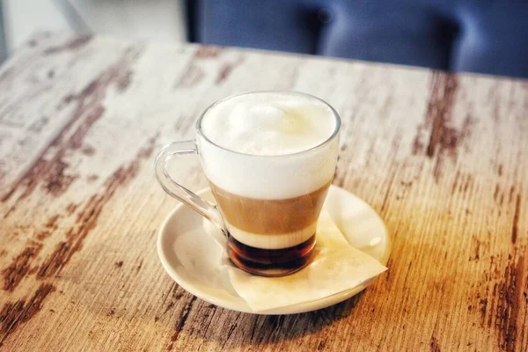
Operator: Depth of the white foam layer at 269,145 from the viewer?
Robot: About 50.1 cm.
Operator: Of the two, pixel 143,184 and the beige napkin at 312,277, which is closest to the camera?
Robot: The beige napkin at 312,277.
Operator: Is the camera more than 34 cm away from the clear glass mug at 260,195? Write 1 for yes and 0 for no.
Robot: 1
Operator: How far is it from the ceramic saucer at 209,251 over to the clear glass mug at 260,195?
Robot: About 6.8 cm.
Operator: Need depth of the ceramic saucer at 209,251 from the camera.
Robot: About 56.0 cm.
Operator: I'd like the distance from the camera to pixel 476,201.
Robot: About 62.3 cm.
